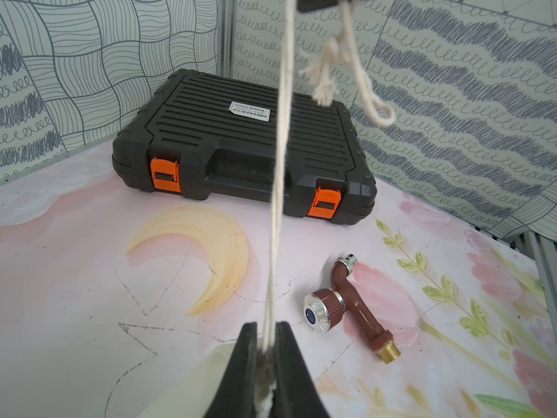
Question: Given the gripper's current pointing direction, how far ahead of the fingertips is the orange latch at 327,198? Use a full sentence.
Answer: The remaining forward travel before the fingers are even with the orange latch at 327,198 is 9.1in.

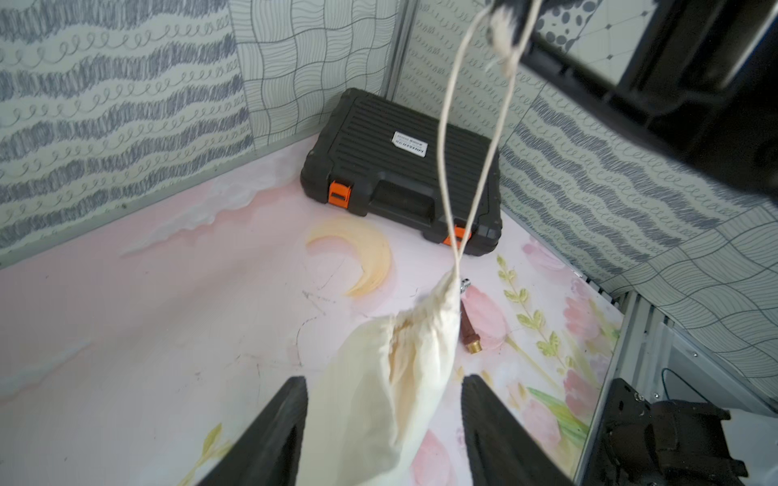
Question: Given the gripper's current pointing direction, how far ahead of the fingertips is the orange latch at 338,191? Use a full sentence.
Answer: The remaining forward travel before the fingers are even with the orange latch at 338,191 is 15.5in.

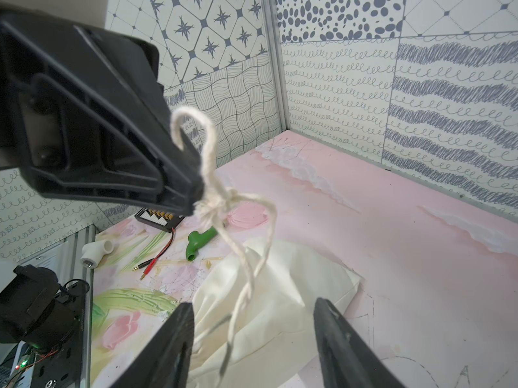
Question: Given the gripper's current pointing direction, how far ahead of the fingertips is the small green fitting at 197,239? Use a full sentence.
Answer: The remaining forward travel before the fingers are even with the small green fitting at 197,239 is 12.7in.

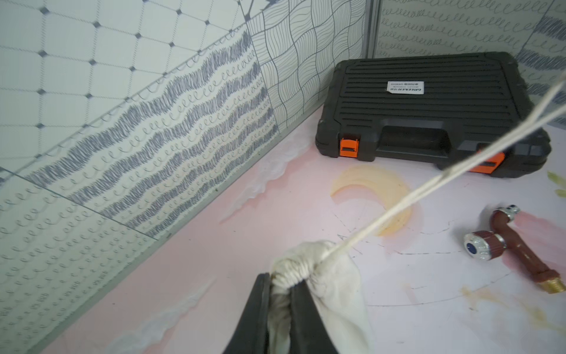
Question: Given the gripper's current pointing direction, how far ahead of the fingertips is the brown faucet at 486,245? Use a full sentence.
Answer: The remaining forward travel before the fingers are even with the brown faucet at 486,245 is 5.9in.

